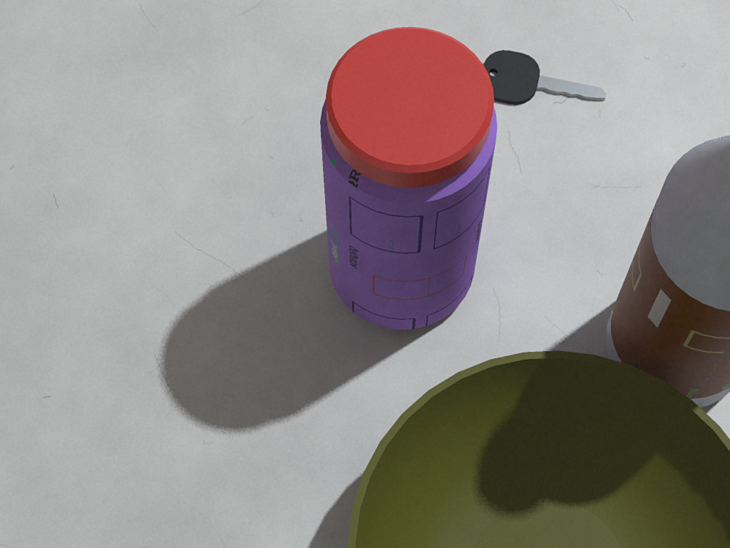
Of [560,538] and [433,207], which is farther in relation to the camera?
[560,538]

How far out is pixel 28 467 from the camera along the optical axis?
1.963ft

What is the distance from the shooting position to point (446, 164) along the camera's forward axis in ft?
1.608

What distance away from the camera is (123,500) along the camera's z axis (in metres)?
0.593

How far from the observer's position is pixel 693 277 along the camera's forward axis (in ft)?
1.633

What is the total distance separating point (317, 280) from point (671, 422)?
0.539ft

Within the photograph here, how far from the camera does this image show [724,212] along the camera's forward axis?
47.6 centimetres

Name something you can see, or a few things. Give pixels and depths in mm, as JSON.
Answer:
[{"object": "key", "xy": [527, 80], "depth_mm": 668}]

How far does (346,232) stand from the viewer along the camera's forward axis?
0.550 metres

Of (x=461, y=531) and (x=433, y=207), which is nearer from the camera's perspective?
(x=433, y=207)

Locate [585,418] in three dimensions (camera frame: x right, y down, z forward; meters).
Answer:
(0.089, 0.058, 0.584)

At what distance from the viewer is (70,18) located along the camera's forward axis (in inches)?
27.00

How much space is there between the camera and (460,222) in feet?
1.756

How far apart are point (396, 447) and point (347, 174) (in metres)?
0.115

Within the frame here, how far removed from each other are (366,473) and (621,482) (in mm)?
111

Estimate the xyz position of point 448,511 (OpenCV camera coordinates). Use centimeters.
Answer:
(3.4, 9.5, 58.2)

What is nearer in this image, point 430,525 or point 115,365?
point 430,525

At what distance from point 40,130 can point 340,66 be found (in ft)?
0.692
